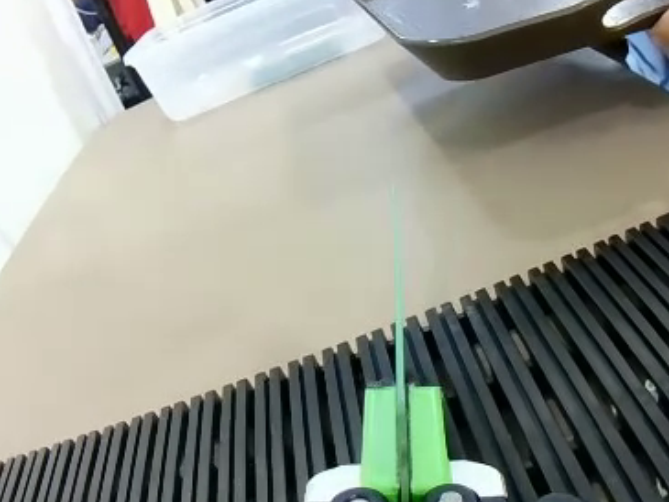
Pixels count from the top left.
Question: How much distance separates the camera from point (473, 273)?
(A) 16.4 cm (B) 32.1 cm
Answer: B

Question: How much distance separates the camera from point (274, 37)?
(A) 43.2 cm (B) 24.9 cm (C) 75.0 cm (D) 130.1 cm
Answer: C

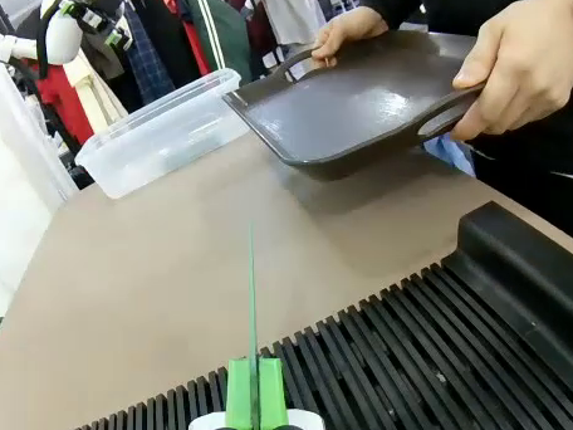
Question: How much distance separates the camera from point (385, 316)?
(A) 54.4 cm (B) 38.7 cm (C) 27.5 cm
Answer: C

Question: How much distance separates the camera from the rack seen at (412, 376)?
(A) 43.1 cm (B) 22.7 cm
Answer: B

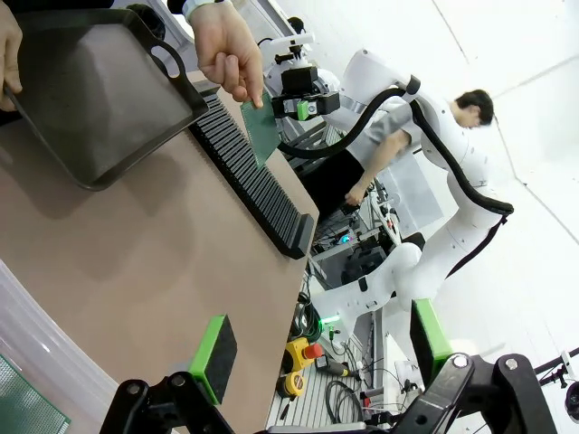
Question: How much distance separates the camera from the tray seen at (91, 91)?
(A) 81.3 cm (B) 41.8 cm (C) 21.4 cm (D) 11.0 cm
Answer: B

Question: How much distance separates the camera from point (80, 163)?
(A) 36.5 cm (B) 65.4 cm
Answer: A

